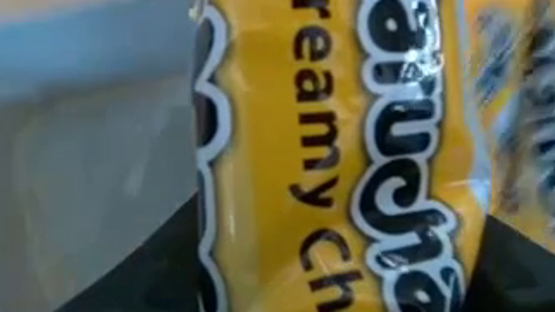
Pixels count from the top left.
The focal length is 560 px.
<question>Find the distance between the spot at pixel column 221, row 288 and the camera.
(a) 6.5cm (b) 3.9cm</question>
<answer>a</answer>
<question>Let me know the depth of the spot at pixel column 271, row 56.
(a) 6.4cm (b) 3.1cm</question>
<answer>a</answer>
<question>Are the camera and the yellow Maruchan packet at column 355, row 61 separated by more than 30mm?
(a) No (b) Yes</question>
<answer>b</answer>
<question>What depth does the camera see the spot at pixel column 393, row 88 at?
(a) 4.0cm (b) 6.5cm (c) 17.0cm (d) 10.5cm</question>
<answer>b</answer>
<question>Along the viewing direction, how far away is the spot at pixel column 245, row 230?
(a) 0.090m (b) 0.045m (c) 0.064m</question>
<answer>c</answer>
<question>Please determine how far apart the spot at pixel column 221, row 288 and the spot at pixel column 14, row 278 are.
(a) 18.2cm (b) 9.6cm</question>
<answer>a</answer>
